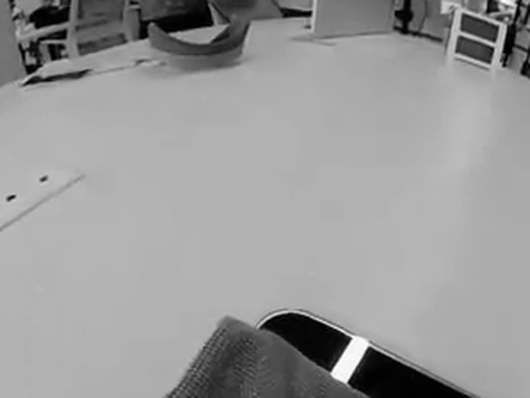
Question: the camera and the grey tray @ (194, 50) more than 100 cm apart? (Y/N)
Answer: N.

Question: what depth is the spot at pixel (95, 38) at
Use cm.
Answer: About 239.1 cm.

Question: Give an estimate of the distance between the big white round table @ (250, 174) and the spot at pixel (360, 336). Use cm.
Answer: About 16.6 cm, straight-line.

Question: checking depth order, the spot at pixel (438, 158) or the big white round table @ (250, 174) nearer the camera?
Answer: It's the big white round table @ (250, 174).

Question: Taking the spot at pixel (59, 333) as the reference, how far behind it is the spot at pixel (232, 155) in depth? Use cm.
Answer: 16.5 cm behind.

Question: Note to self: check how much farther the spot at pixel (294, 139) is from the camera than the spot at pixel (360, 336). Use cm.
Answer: It's 19.3 cm deeper.

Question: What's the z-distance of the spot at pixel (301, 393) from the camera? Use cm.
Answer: Roughly 12.1 cm.

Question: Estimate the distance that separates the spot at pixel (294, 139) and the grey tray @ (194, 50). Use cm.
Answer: My estimate is 34.1 cm.

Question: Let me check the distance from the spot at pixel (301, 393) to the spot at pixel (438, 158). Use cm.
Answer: Roughly 31.2 cm in a straight line.

